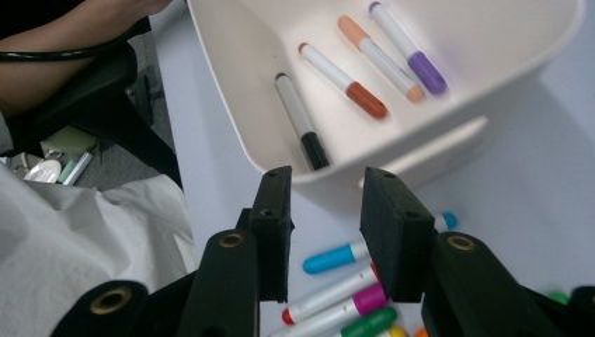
depth of pixel [236, 61]
a) 395 millimeters
b) 266 millimeters
Answer:
b
How do the white cloth located at [69, 246] and the black-capped marker located at [302, 122] compare, which is closer to the camera?
a) the black-capped marker
b) the white cloth
Answer:
a
How far apart are the black-capped marker located at [302, 122] and pixel [279, 72] in real space, point to point?
a) 80 millimeters
b) 849 millimeters
c) 176 millimeters
d) 387 millimeters
Answer:
a
depth from camera for pixel [39, 225]
a) 365 millimeters
b) 3775 millimeters
c) 1732 millimeters
d) 795 millimeters
Answer:
a
Tell me by how much pixel [279, 72] is farther from the camera than pixel [517, 275].
a) 79 millimeters
b) 119 millimeters
Answer:
b
Let me know the depth of pixel [350, 202].
a) 372 millimeters
b) 600 millimeters
c) 143 millimeters
d) 231 millimeters
Answer:
d
how far away is pixel [135, 25] from the camera in this shot
a) 1632 millimeters
b) 3166 millimeters
c) 434 millimeters
d) 841 millimeters
Answer:
c
